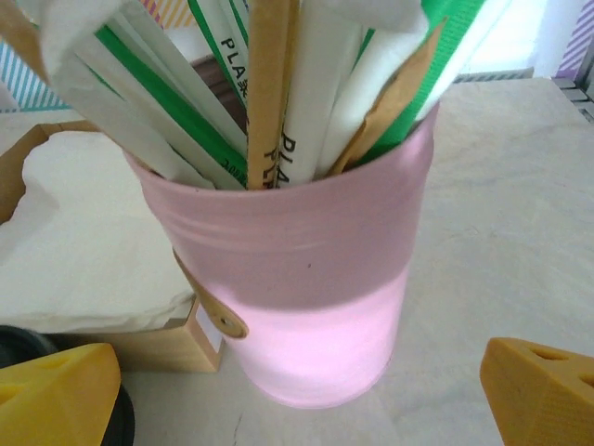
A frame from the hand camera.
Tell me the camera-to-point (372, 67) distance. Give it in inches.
Approximately 2.7 inches.

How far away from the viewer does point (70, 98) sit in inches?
Approximately 2.8 inches.

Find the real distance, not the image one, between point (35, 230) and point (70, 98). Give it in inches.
Approximately 10.1 inches.

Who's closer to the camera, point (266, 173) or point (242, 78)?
Point (266, 173).

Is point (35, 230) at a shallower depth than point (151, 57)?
Nope.

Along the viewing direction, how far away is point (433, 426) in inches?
Approximately 7.3 inches.

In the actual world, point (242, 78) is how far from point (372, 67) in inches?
Approximately 3.5 inches.

